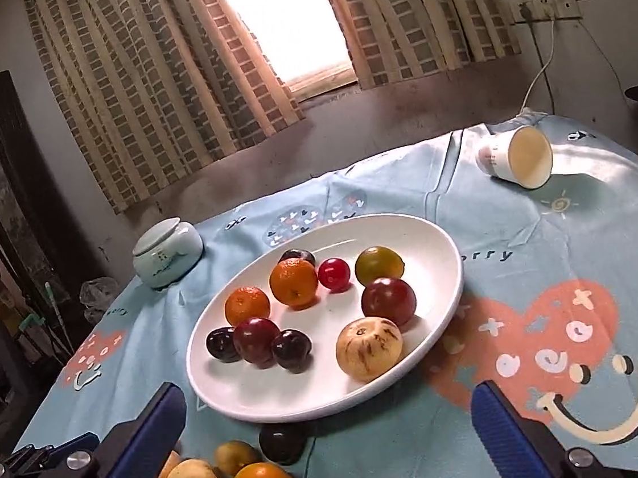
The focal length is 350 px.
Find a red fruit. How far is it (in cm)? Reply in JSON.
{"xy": [254, 337], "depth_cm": 27.6}
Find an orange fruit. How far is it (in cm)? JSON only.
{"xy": [245, 303], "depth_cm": 32.5}
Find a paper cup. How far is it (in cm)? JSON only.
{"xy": [520, 155], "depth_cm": 32.4}
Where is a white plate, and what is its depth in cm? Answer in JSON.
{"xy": [242, 391], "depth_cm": 27.2}
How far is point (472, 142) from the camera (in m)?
0.50
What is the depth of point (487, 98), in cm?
87.2
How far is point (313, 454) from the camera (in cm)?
20.9
